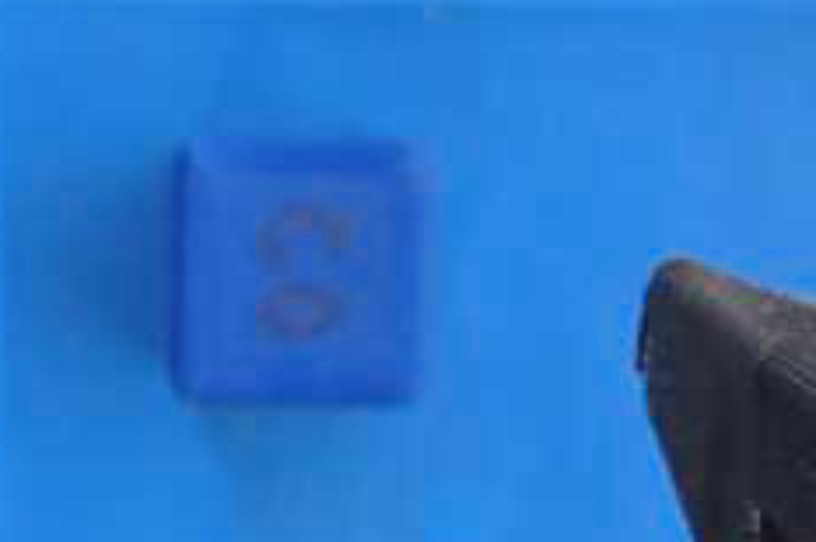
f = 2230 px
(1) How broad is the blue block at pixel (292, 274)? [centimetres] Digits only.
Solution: 3.8
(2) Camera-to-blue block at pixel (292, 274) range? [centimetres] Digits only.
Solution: 33.9
